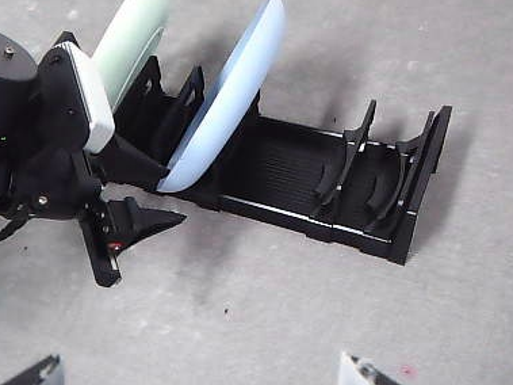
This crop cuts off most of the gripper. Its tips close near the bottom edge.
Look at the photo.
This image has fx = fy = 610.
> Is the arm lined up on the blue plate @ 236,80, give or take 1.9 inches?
yes
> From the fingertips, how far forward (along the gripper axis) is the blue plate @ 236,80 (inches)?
13.6 inches
